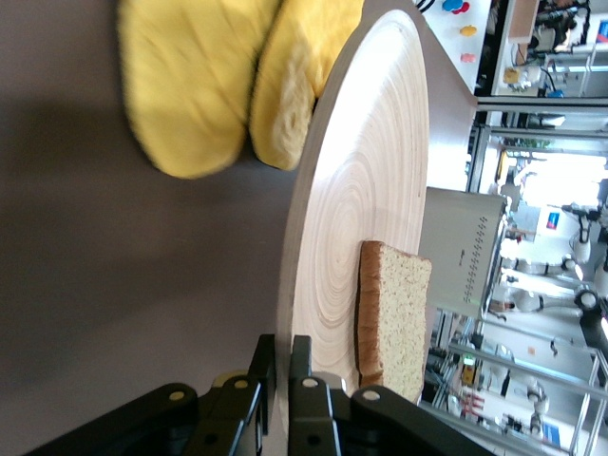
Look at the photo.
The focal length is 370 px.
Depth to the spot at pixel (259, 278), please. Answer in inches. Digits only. 13.2
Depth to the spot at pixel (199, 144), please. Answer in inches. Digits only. 8.8
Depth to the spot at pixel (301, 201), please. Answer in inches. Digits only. 5.8
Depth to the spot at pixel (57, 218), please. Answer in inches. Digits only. 7.0
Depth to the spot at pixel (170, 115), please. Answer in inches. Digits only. 7.9
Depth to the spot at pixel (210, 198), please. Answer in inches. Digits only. 10.4
